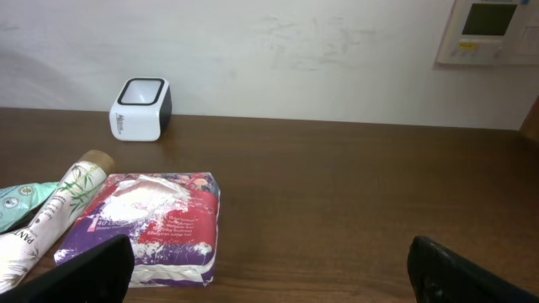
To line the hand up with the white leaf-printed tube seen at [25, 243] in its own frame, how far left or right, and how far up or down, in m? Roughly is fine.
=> left by 0.23 m, down by 0.12 m
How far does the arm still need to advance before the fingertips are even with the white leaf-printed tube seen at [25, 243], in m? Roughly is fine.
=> roughly 0.12 m
